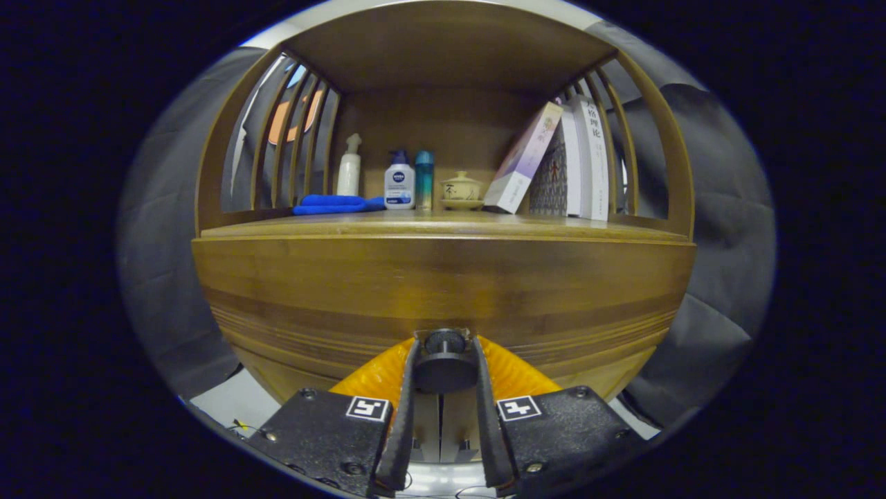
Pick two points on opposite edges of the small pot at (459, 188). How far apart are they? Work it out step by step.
True size: about 7.1 cm
Edges: (442, 185), (481, 185)
Apparent size = 481 - 442 = 39 px
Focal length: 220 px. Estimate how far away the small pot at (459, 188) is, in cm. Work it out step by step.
Depth = focal length * true size / apparent size = 220 * 7.1 / 39 = 40.1 cm
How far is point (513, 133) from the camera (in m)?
0.434
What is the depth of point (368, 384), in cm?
8.3
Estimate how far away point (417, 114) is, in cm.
41.4
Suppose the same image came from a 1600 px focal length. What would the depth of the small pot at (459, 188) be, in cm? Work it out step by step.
Depth = focal length * true size / apparent size = 1600 * 7.1 / 39 = 291.3 cm
